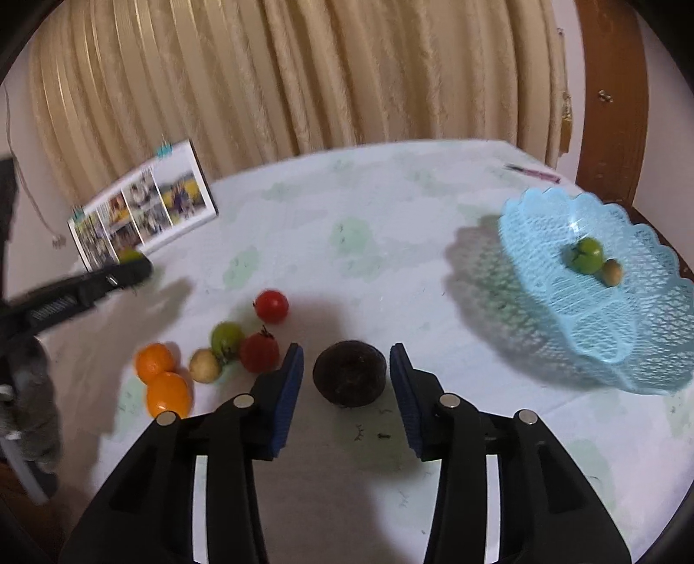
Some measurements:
range to the oranges: 14.5 cm
closer to camera (the red tomato vs the dark brown round fruit near 349,373): The dark brown round fruit
gripper opening for the red tomato: 2.9 cm
real distance the oranges near 168,394 to the red tomato near 271,306: 10.5 cm
spatial distance the dark brown round fruit near 349,373 to the pale yellow fruit near 205,365: 10.8 cm
